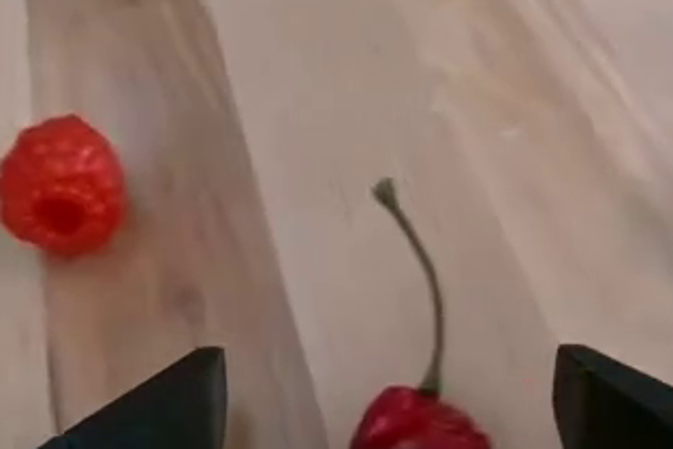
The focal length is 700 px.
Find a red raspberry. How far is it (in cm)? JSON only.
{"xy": [60, 178], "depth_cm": 12.2}
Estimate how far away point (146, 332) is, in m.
0.12
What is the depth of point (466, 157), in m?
0.15
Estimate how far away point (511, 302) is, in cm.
12.8
